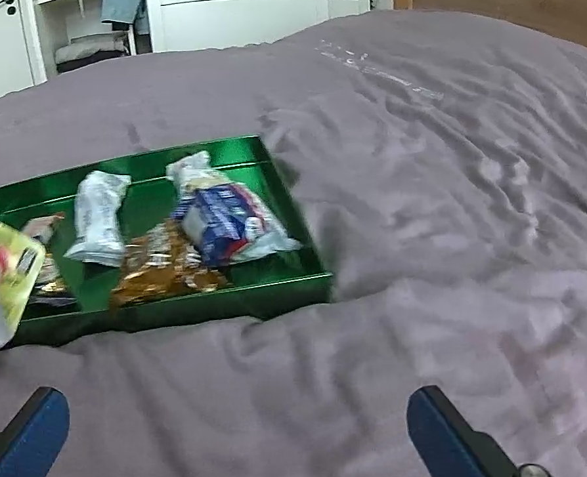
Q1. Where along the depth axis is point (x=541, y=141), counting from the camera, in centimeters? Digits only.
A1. 39.3

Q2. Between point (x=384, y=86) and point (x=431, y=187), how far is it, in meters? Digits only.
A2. 0.337

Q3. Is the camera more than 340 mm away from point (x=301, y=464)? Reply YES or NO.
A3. NO.

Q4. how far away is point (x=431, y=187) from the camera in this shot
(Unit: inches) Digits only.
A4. 14.7

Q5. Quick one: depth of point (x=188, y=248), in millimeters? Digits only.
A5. 254

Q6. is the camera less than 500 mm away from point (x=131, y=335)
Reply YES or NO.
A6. YES.

